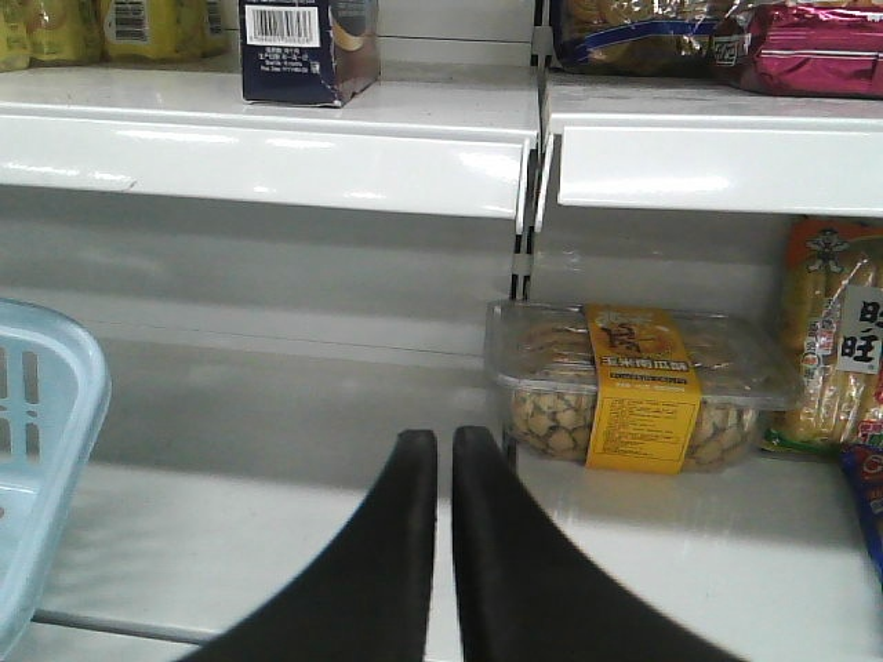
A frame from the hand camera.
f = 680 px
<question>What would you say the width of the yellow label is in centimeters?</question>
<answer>Around 7.1cm</answer>
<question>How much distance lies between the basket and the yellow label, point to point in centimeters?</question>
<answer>Around 37.5cm</answer>
